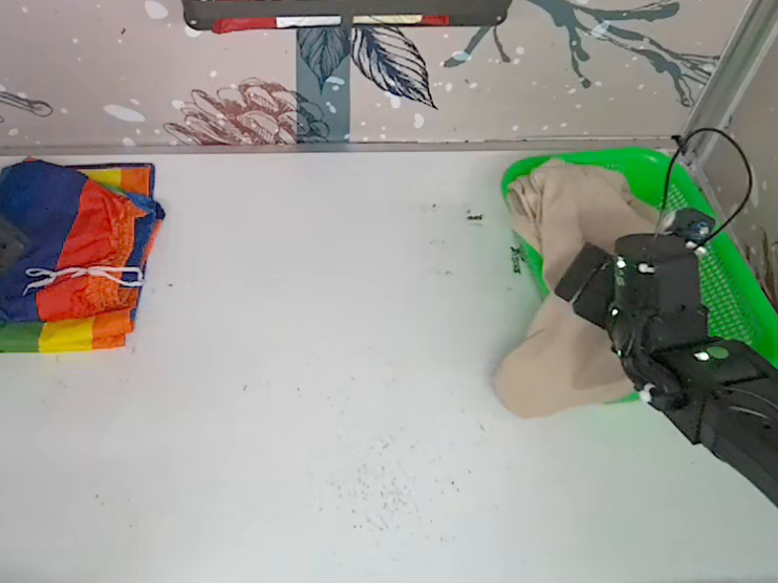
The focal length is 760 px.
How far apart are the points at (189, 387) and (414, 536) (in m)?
0.323
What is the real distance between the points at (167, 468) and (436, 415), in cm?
33.1
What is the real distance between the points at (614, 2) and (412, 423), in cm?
67.1
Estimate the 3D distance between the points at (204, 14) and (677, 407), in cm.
67.6
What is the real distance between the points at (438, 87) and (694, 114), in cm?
42.4
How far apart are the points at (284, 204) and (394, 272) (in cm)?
20.0
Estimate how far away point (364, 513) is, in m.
0.867
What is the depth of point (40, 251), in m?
1.088
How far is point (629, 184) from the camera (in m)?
1.081
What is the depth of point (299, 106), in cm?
124.8
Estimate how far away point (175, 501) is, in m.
0.877
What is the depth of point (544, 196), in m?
0.967
